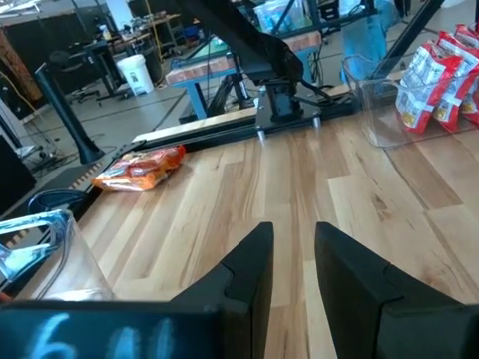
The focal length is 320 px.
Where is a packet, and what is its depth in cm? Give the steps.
Location: (433, 65)
Edge pixels: (403, 122), (442, 49)
Size in pixels = √((442 − 403)² + (122 − 49)²) = 83 px
Real size ≈ 11.1 cm
Depth = focal length × real size / size in pixels = 320 × 11.1 / 83 = 42.8 cm
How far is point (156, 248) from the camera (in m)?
0.41
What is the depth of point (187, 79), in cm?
163.0
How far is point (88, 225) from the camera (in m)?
0.51
